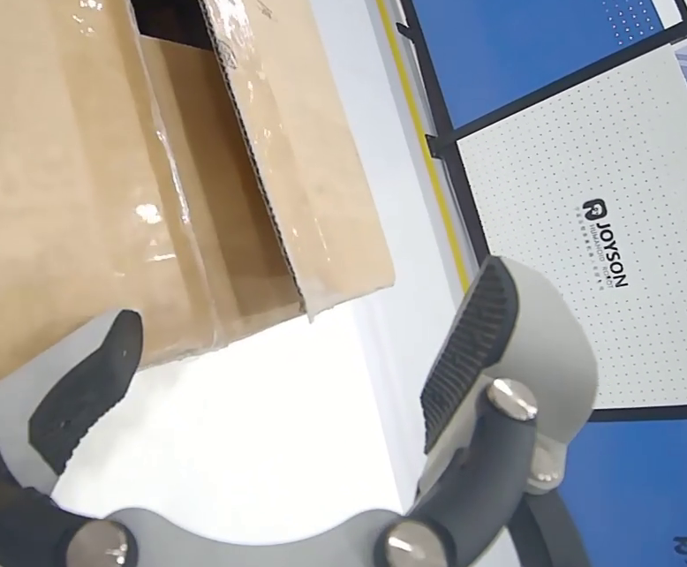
more remote of the point at (410, 24) and the point at (422, 255): point at (410, 24)
closer to camera (the point at (449, 304) vs the point at (352, 368)): point at (352, 368)
the point at (598, 563) distance to camera (meters): 2.17
the point at (410, 24) → the point at (598, 563) length (meters): 2.83
distance camera to the point at (423, 231) (meters): 2.10
the point at (668, 46) depth from viewpoint (meters): 1.77
straight-line distance the point at (352, 368) to the point at (668, 46) (meters): 2.12
